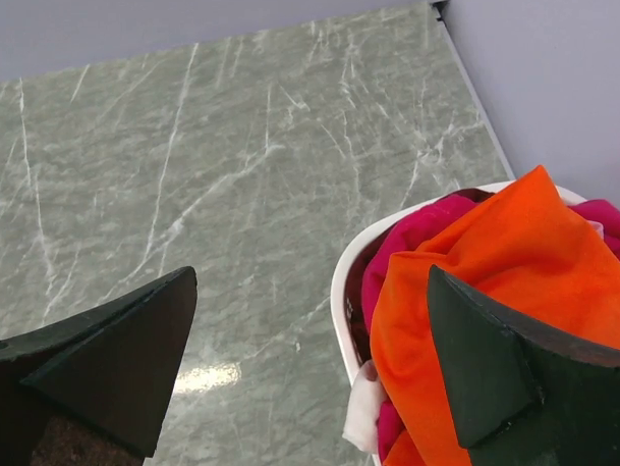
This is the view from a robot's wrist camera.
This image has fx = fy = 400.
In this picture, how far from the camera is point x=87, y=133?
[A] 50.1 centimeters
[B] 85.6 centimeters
A
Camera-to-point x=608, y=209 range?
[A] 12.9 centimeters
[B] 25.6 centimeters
B
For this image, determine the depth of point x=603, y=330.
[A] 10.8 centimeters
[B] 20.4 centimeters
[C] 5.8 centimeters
B
